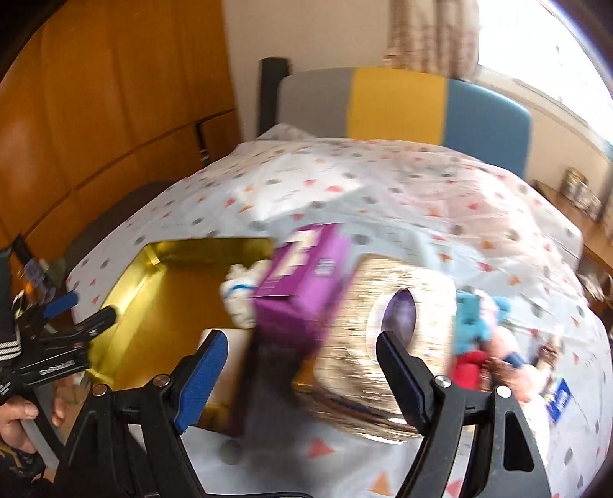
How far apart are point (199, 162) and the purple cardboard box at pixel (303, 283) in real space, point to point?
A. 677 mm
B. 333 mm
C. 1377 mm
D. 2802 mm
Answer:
C.
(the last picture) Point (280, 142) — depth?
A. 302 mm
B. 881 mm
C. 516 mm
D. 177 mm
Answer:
B.
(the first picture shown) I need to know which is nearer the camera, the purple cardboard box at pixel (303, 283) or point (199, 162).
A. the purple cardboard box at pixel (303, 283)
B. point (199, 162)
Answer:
A.
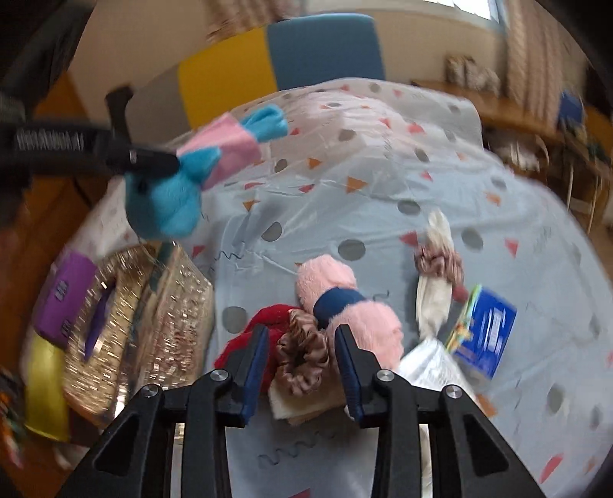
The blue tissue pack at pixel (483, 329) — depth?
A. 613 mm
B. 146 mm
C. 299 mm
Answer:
B.
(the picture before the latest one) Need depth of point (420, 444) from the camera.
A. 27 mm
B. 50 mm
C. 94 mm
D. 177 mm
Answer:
D.
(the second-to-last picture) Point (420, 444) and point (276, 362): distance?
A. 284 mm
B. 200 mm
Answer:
B.
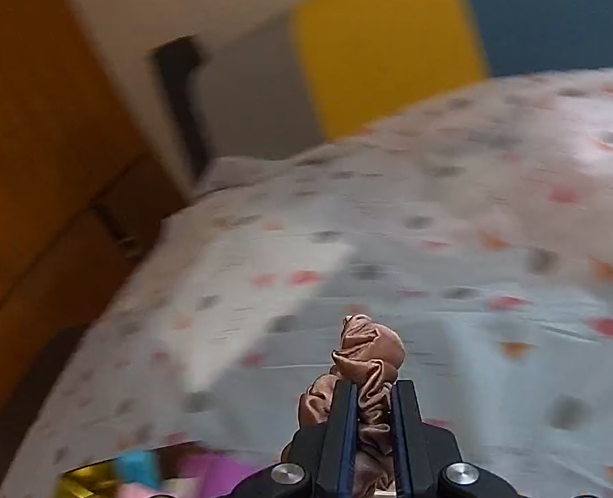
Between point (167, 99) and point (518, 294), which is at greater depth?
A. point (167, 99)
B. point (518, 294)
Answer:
A.
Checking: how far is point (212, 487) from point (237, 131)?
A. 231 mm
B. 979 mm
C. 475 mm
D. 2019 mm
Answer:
B.
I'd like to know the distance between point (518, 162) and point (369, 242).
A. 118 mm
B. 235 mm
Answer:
B.
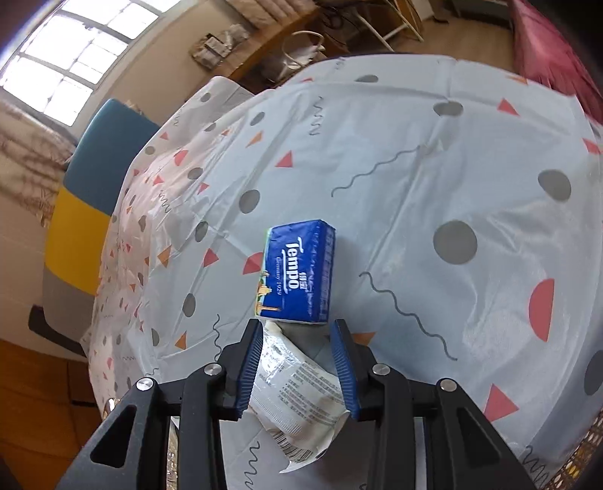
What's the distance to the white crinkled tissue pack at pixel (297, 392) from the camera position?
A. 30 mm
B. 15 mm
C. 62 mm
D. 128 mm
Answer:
D.
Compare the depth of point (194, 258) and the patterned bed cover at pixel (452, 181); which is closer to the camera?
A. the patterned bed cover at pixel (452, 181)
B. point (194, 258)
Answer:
A.
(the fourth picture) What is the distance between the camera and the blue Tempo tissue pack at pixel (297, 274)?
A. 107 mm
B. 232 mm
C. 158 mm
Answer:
C.
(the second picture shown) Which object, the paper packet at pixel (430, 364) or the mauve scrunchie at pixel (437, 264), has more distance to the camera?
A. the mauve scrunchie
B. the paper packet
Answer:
A.
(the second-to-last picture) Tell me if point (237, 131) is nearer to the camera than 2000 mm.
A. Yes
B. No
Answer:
A.
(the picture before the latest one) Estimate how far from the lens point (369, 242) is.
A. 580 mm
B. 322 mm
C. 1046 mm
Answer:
A.
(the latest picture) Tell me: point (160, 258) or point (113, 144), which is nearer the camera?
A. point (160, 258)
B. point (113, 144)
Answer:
A.
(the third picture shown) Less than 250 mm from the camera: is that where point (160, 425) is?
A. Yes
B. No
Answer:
B.
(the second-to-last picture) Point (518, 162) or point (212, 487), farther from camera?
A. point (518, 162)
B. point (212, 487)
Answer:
A.
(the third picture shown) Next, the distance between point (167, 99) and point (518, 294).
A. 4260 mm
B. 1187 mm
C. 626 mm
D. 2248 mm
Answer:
B.
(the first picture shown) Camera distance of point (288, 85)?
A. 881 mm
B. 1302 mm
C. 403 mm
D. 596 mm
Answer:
A.
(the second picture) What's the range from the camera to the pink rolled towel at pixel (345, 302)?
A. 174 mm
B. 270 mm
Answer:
A.
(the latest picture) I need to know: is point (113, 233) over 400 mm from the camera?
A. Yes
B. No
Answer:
A.
